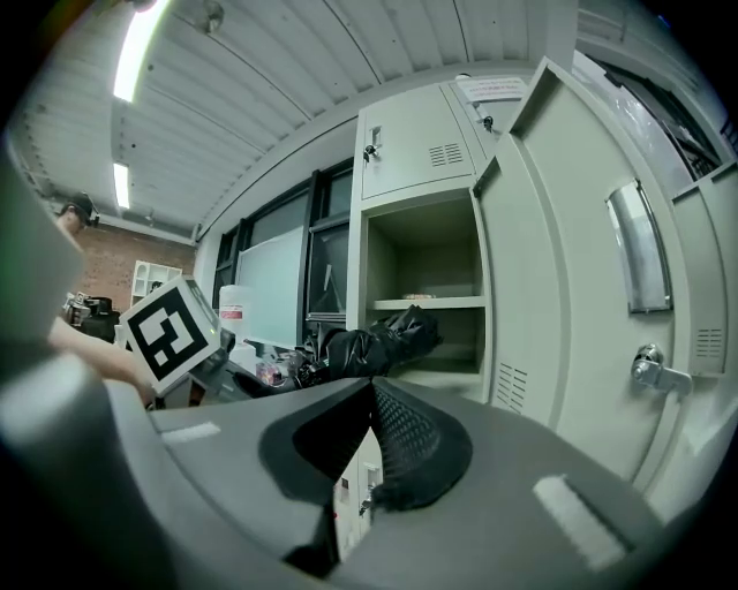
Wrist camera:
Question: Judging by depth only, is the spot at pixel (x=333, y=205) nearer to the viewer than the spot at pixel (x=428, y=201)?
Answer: no

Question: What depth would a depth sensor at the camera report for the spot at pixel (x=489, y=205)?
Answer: about 0.239 metres

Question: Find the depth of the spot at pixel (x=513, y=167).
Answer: about 0.151 metres

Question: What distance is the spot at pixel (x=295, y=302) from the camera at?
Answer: about 1.464 metres

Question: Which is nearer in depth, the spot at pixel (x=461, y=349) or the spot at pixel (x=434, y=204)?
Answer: the spot at pixel (x=434, y=204)

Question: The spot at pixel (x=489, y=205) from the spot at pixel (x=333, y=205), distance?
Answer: about 1.541 metres

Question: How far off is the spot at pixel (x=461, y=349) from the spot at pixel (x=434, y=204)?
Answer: about 0.517 metres

